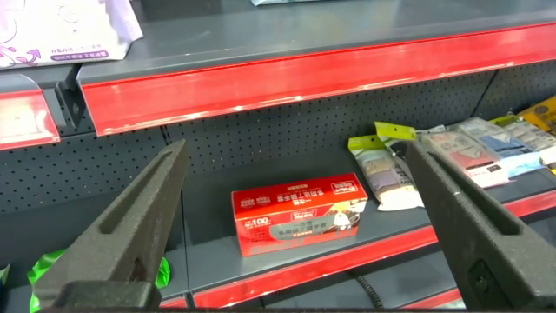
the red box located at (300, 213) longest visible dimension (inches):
9.2
